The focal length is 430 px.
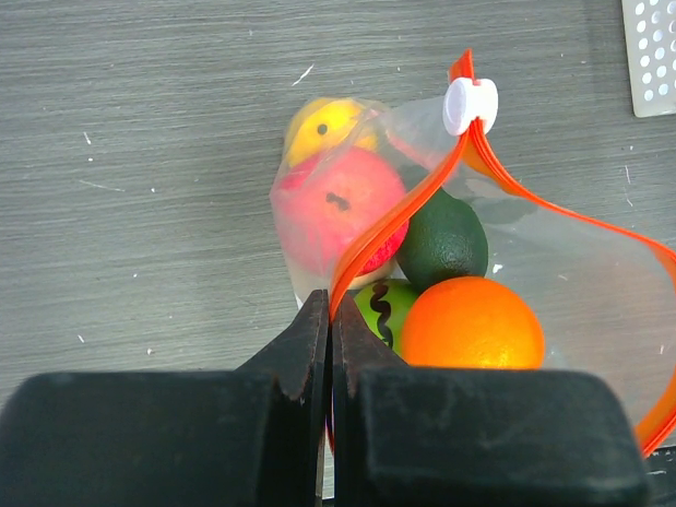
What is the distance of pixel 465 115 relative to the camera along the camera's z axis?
0.117 m

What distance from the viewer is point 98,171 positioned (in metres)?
0.349

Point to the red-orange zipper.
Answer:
(393, 214)

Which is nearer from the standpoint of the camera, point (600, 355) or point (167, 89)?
point (167, 89)

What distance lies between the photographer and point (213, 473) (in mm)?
30

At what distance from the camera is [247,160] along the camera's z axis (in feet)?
1.184

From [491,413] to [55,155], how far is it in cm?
40.6

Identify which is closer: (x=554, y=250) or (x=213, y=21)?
(x=213, y=21)

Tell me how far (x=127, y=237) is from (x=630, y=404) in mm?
486

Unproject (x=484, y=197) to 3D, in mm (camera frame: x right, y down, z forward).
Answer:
(129, -50, 377)

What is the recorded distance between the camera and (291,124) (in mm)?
358

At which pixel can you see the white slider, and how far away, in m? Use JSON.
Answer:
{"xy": [470, 105], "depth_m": 0.115}

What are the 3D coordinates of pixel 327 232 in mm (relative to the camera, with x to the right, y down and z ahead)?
(-6, -11, 231)

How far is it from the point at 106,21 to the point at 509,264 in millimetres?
402

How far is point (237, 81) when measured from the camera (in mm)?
357

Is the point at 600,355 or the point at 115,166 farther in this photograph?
the point at 600,355

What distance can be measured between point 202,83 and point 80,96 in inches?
3.91

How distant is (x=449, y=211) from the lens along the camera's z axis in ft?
0.884

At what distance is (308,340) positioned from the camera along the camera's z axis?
0.100m
